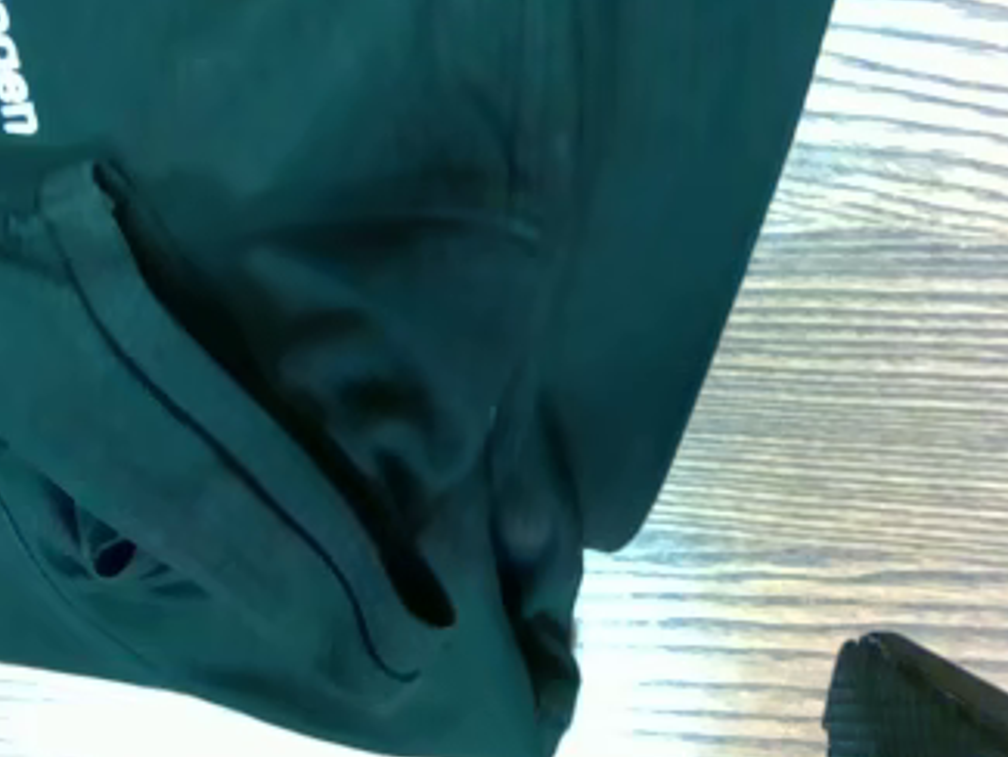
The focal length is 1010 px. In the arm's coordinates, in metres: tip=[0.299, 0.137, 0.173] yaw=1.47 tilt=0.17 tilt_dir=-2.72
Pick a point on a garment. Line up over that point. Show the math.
Garment: pixel (69, 293)
Going straight down, the gripper lands at: (438, 267)
Error right in the picture ~ -0.095 m
Error up in the picture ~ -0.007 m
Picture right, in the arm's axes = (cos(yaw), sin(yaw)) = (cos(1.47), sin(1.47)) = (0.101, 0.995)
Picture up, in the arm's axes = (-sin(yaw), cos(yaw)) = (-0.995, 0.101)
Move = error right * picture right + error up * picture up = -0.095 * (0.101, 0.995) + (-0.007) * (-0.995, 0.101) = (-0.003, -0.095) m
Goal = tip + move = (0.299, 0.137) + (-0.003, -0.095) = (0.296, 0.042) m
Length of the move = sqrt((-0.003)**2 + (-0.095)**2) = 0.095 m
Lined up before the move (within 0.02 m)? 0.095 >= 0.02, so no
